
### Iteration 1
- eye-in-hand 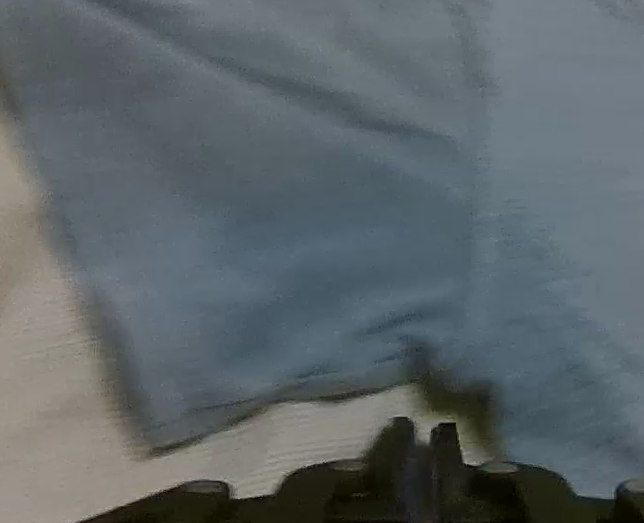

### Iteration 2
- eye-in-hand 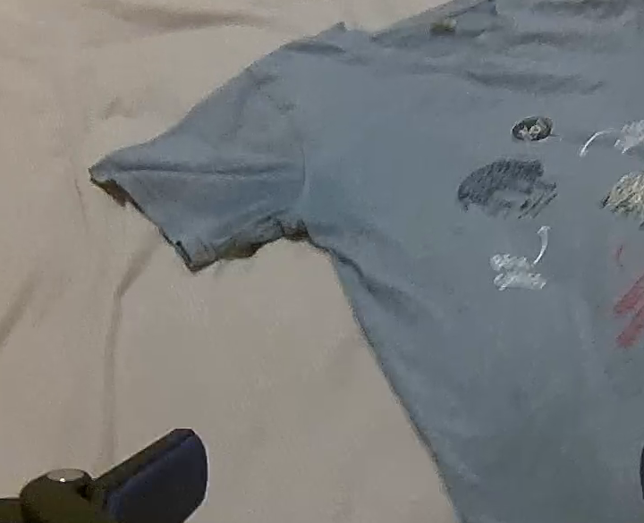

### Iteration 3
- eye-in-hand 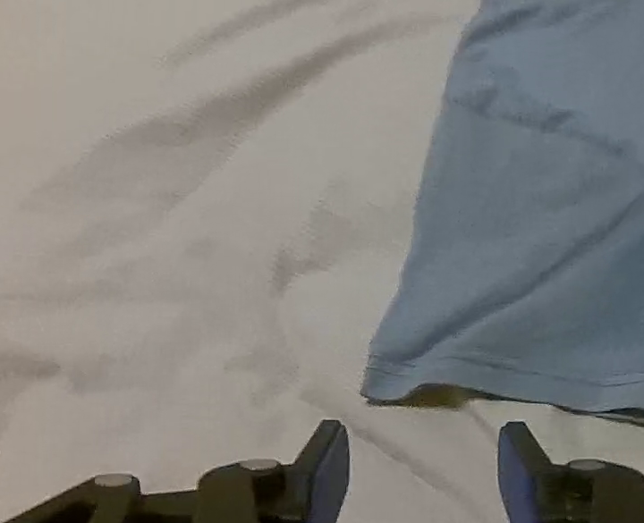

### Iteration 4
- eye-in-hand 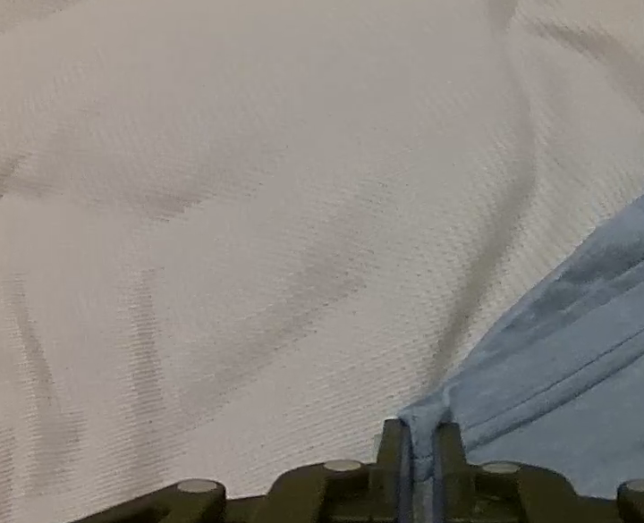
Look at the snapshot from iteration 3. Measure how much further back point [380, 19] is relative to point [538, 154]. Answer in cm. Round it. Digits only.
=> 10
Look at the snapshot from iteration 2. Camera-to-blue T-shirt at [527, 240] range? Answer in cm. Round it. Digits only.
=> 47
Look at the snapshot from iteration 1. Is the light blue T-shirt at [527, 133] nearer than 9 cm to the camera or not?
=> No.
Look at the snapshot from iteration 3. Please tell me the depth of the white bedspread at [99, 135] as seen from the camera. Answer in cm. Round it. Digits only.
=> 44
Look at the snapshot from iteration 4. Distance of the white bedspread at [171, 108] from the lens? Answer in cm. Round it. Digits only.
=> 27
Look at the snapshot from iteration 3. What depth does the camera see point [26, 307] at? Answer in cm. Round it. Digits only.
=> 39
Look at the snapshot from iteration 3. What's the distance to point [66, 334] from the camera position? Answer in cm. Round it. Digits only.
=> 37
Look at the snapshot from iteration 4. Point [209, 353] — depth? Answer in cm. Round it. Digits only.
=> 21
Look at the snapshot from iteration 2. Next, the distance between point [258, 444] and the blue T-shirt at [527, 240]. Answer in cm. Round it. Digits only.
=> 24
